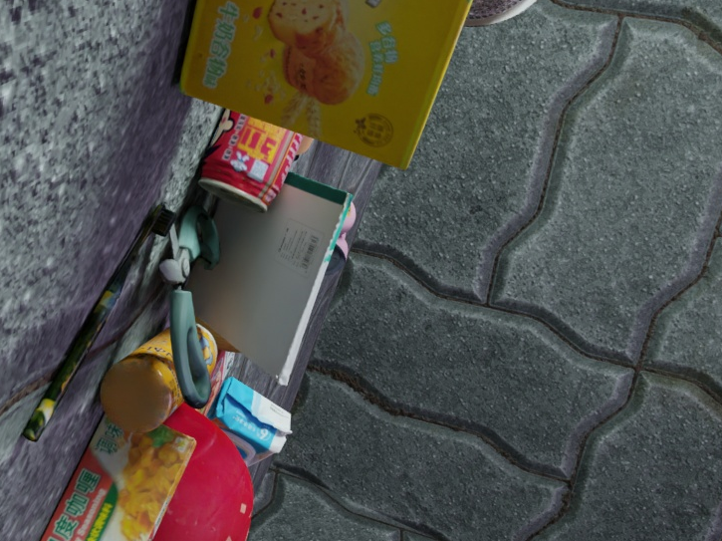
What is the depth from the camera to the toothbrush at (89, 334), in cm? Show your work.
Edges: (167, 209), (23, 437)
Physical size across the view ≈ 18.0 cm
Size in the image = √((167 − 23)² + (437 − 209)²) = 270 px
Focal length ≈ 910 px
Depth = focal length × physical size ÷ size in the image = 910 × 18.0 ÷ 270 = 60.7 cm
